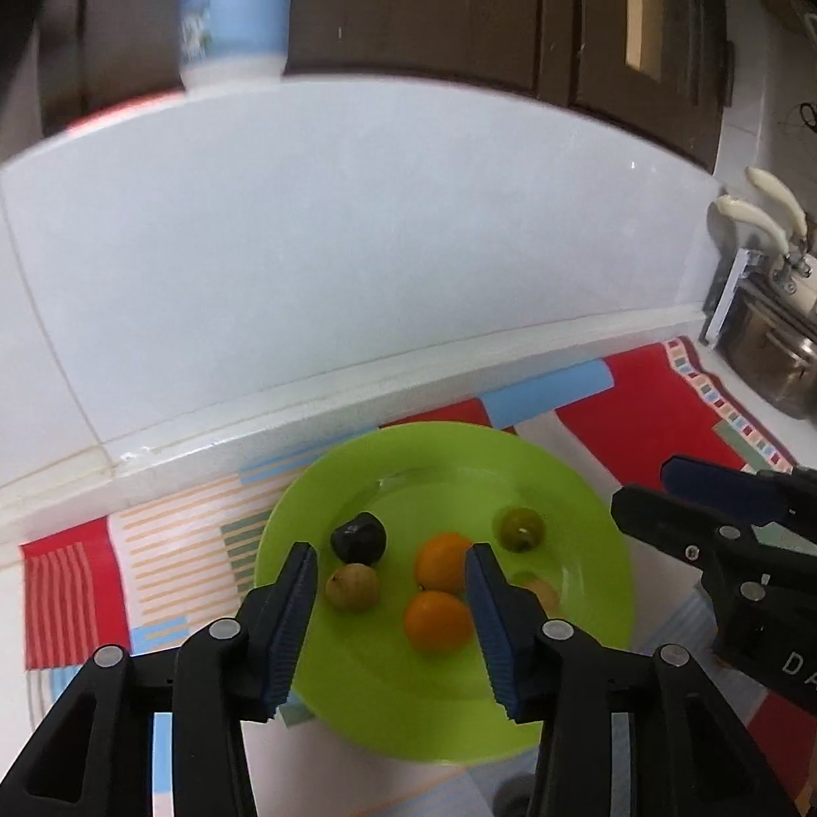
Q: Suppose the picture is reflected across a vertical line. Would the dark fruit seen at 358,537 then sit to the left or right of the green fruit seen at 523,528?
(A) right
(B) left
A: A
Q: If you packed items into a bag while scanning the picture left to right, would the dark fruit seen at 358,537 go in after the green fruit seen at 523,528?
(A) yes
(B) no
A: B
